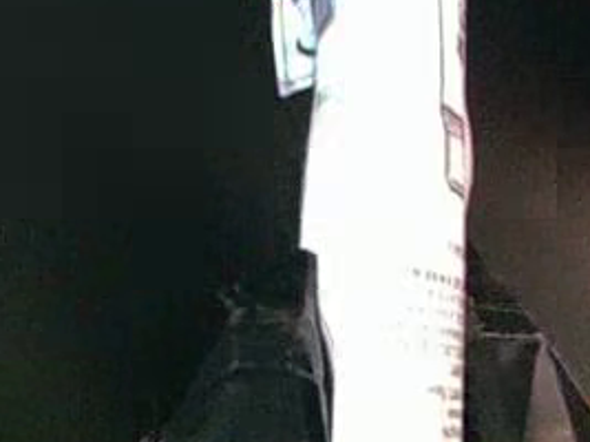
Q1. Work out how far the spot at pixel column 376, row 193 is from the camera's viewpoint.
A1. ~7.8 centimeters

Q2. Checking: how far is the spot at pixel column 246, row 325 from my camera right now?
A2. ~8.2 centimeters

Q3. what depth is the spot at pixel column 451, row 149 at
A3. ~8.2 centimeters

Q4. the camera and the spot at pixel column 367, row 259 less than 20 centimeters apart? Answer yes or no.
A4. Yes

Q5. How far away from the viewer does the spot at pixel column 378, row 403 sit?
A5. ~7.3 centimeters

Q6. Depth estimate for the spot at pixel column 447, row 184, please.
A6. ~8.0 centimeters

